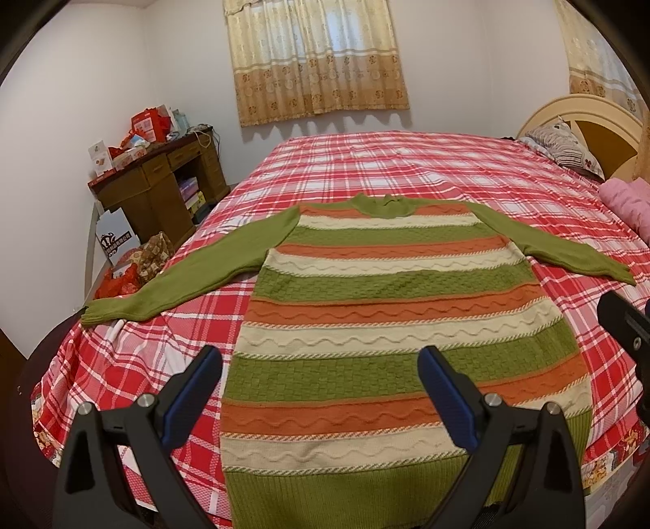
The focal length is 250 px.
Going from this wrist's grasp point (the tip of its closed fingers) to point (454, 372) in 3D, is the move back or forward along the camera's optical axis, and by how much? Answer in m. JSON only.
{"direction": "back", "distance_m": 0.048}

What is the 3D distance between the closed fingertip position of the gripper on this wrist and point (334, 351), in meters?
0.118

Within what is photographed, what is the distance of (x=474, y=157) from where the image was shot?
0.702 m

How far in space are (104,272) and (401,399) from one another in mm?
1953

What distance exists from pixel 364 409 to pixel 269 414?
0.086 meters

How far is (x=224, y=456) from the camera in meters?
0.171

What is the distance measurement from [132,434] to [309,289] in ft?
0.855

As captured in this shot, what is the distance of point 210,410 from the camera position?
0.679ft

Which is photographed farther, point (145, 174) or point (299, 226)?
point (145, 174)

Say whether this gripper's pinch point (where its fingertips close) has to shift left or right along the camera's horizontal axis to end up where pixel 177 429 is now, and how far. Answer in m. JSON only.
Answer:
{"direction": "left", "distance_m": 0.046}

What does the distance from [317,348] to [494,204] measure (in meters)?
0.473

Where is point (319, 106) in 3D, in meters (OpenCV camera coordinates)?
(0.016, -1.469, 1.746)

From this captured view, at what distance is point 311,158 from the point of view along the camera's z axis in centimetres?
79.8

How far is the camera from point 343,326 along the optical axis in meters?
0.261

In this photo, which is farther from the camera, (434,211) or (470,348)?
(434,211)

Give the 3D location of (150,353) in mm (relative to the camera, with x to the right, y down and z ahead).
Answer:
(-214, 94, 257)

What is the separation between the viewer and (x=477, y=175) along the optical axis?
1.808 feet

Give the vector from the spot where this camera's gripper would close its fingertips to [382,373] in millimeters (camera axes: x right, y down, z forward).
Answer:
(61, 54, 89)

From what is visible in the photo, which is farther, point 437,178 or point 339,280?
point 437,178

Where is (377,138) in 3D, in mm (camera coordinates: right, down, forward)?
(282, -675, 1032)

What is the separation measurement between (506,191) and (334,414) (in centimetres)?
63.2

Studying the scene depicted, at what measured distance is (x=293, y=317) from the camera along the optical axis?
0.898 ft

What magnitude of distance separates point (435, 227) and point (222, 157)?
2388 mm

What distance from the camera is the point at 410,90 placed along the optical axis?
1.622 m

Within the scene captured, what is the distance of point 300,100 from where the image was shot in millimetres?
1736

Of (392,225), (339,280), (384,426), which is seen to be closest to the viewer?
(384,426)

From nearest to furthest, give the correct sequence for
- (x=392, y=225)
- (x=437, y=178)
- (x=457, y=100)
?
(x=392, y=225) → (x=437, y=178) → (x=457, y=100)
